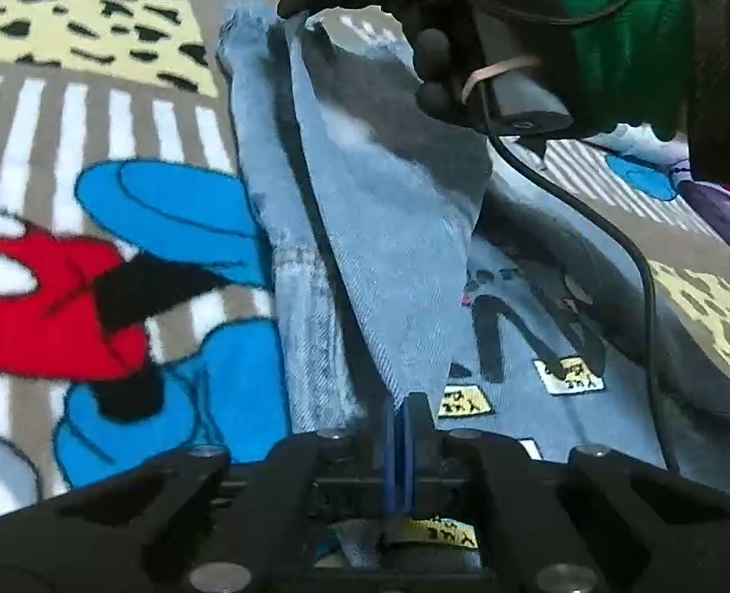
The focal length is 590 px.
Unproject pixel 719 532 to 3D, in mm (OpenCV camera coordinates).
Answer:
(45, 31, 60)

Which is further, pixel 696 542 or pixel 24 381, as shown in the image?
pixel 24 381

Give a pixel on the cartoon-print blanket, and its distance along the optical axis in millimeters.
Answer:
(0, 252), 164 millimeters

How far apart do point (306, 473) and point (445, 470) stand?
25 millimetres

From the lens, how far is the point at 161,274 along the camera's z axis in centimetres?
19.1

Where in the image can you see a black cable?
(636, 269)

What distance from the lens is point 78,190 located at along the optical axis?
0.666 feet

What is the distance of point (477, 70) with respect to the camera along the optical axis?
0.23 m

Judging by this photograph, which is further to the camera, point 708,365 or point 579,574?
point 708,365

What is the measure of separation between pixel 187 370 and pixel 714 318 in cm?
36.6

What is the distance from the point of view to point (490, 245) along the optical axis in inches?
11.01

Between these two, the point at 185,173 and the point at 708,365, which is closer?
the point at 185,173

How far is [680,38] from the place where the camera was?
0.19 m

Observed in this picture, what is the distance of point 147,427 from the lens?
148 mm

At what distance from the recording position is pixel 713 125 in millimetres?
196

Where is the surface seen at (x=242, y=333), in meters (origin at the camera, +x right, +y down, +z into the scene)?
(-0.040, 0.012, 0.188)

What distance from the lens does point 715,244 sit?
522 millimetres

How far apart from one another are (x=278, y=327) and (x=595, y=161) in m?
0.45

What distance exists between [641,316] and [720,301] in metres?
0.17
